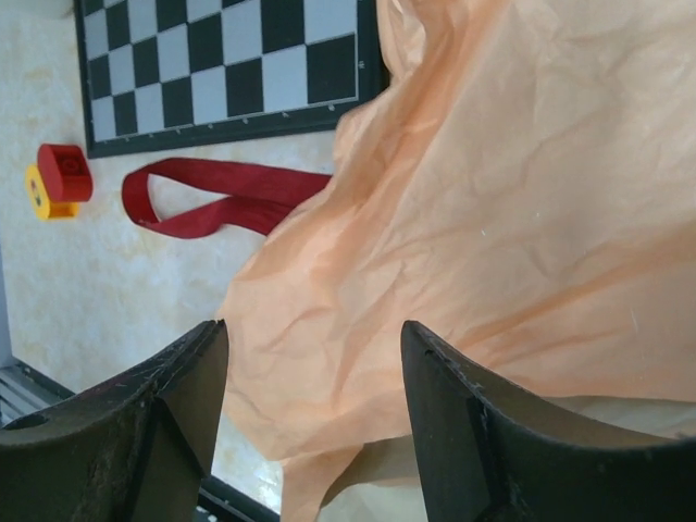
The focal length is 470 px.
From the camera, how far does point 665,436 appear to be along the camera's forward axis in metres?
0.21

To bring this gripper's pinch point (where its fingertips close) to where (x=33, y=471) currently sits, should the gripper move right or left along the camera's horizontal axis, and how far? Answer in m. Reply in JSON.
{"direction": "left", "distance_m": 0.022}

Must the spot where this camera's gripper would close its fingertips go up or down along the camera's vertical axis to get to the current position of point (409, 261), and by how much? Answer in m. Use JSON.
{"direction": "up", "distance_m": 0.021}

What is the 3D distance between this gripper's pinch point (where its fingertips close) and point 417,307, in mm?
115

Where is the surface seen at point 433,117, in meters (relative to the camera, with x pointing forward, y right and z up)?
(0.213, 0.038, 0.064)

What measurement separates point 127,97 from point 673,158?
380mm

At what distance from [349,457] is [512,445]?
261 mm

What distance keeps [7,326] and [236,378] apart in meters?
0.56

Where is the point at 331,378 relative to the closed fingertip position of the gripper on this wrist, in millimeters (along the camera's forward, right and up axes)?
(148, 1, -53)

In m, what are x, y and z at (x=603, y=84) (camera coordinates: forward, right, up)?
(0.175, 0.093, 0.064)

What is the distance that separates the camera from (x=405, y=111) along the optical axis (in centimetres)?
21.6

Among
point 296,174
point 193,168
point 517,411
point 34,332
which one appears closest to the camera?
point 517,411

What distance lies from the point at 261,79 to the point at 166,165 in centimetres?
13.8

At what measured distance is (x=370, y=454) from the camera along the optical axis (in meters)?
0.29

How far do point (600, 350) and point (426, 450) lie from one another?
142mm

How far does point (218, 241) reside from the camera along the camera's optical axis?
375 millimetres

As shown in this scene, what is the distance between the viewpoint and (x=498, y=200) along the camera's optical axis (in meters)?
0.21

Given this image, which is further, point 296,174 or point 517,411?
point 296,174

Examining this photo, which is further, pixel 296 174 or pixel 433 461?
pixel 296 174

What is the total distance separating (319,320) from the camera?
285 millimetres

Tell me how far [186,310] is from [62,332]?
25.7cm

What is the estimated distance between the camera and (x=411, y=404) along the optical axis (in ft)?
0.44

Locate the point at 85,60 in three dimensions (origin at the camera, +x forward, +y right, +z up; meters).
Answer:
(0.412, -0.238, 0.182)

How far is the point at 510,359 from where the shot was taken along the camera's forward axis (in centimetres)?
24.1

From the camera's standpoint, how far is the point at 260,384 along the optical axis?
32.3cm

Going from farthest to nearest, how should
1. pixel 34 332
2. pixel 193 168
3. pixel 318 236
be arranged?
pixel 34 332 → pixel 193 168 → pixel 318 236

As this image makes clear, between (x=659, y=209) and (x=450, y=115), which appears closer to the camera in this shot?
(x=659, y=209)
